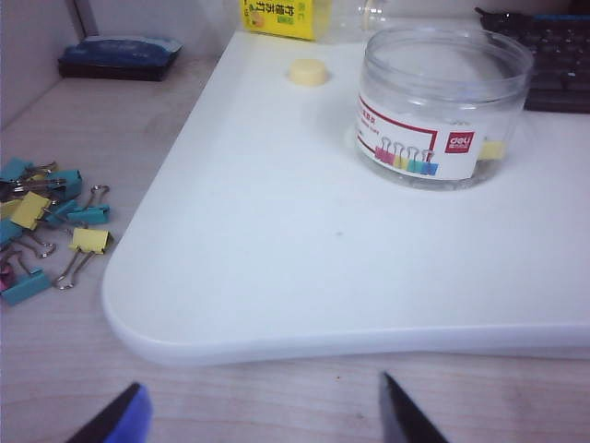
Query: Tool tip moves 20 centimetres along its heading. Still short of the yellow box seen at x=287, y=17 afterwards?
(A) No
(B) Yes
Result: (B) Yes
